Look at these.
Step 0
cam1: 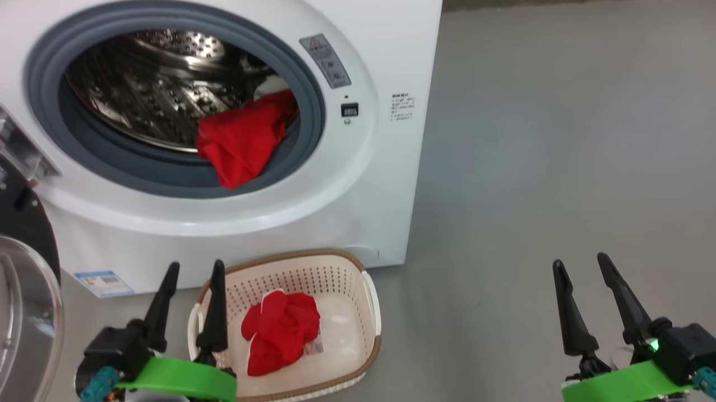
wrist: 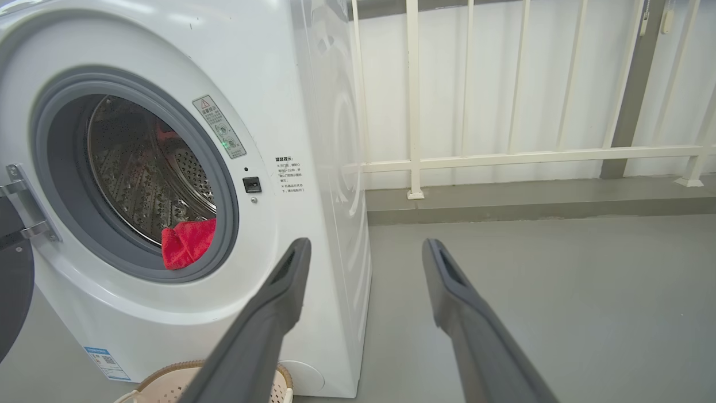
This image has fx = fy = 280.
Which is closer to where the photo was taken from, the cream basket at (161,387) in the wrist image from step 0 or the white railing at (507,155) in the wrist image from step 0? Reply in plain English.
The cream basket, by the look of it.
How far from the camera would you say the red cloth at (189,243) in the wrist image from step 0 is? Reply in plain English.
The red cloth at (189,243) in the wrist image from step 0 sits about 18.2 in away.
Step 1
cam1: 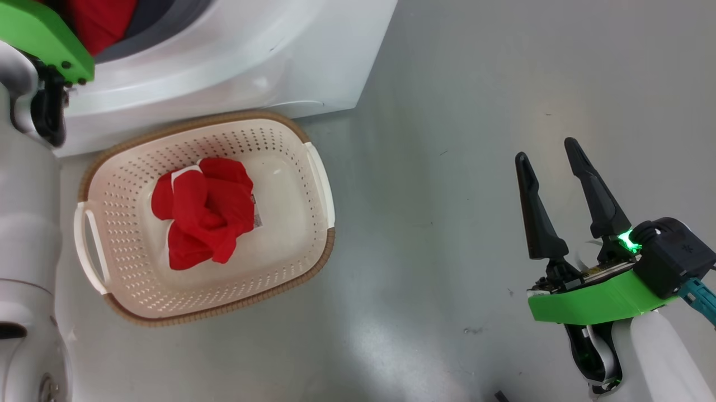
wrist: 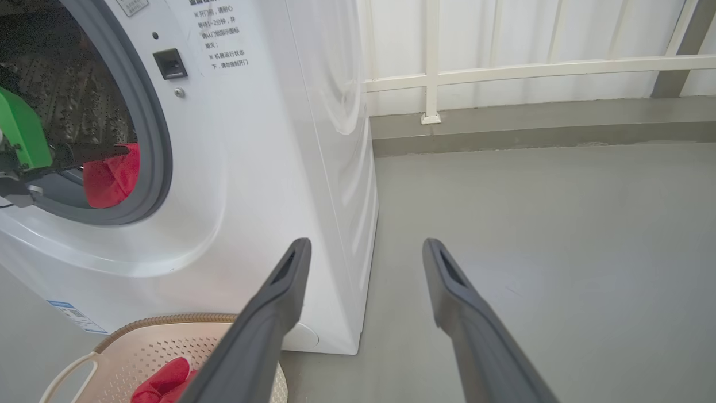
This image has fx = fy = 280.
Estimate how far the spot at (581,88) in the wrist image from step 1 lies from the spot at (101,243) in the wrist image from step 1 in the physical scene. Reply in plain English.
approx 56.8 in
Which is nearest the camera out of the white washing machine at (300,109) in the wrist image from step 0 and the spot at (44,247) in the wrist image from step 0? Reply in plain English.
The white washing machine at (300,109) in the wrist image from step 0 is nearer.
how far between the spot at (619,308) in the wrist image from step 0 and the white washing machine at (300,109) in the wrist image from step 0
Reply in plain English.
It comes to 35.7 in.
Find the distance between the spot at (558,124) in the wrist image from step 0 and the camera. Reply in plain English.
The spot at (558,124) in the wrist image from step 0 sits about 46.1 in away.
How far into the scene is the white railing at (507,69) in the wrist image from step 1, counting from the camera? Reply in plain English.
Around 39.1 in.
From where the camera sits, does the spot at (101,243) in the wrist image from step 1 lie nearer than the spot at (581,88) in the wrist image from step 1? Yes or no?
yes
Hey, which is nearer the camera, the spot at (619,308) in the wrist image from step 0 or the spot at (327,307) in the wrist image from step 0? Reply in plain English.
That's the spot at (327,307) in the wrist image from step 0.
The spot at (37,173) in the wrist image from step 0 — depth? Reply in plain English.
Its depth is about 16.1 in.
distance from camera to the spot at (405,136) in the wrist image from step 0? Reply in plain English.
Roughly 48.3 in from the viewpoint.
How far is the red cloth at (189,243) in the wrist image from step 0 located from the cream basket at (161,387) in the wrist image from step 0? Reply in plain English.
Around 11.1 in, point to point.
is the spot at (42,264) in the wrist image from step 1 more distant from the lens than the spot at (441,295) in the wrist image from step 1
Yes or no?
yes
